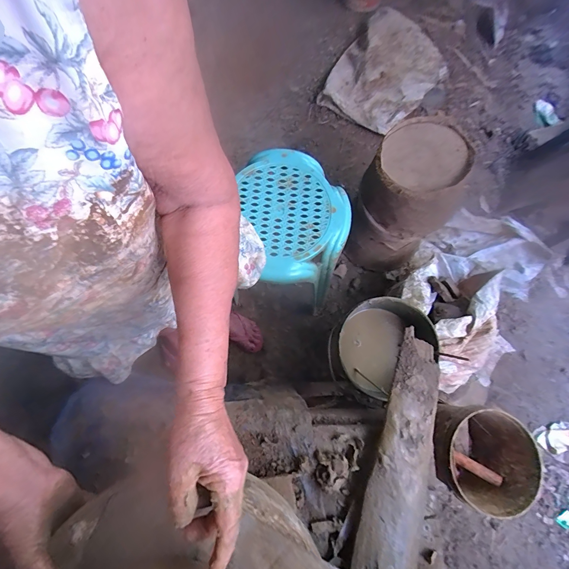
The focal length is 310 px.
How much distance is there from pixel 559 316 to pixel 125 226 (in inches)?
66.85

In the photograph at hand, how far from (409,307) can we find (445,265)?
39.6cm

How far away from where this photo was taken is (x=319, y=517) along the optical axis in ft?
1.565

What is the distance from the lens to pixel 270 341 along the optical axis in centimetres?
105.2

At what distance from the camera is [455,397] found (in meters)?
1.015

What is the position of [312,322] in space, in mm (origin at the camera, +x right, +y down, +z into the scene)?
(103, 138, 1115)

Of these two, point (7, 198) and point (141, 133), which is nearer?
point (7, 198)

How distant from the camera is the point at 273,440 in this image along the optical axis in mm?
496

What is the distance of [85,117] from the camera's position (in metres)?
0.169

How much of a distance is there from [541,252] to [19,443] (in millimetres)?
1548

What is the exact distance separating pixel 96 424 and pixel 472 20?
93.34 inches

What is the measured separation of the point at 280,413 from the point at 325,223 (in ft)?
1.367

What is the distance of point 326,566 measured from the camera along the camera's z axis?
11.98 inches

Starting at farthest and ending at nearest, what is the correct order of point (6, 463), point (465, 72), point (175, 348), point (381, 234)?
point (465, 72), point (175, 348), point (381, 234), point (6, 463)

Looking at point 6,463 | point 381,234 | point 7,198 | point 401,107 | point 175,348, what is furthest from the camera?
point 401,107

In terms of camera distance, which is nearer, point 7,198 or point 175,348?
point 7,198

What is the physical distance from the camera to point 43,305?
0.262 metres

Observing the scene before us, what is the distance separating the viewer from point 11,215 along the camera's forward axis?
191 mm

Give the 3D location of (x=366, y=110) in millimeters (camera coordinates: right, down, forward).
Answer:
(342, -722, 1270)

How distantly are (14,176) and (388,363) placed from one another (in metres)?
0.651

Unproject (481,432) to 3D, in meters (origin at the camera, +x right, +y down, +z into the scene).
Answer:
(0.484, 0.362, 0.750)

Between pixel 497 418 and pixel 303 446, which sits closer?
pixel 303 446

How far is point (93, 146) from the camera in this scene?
18.4cm
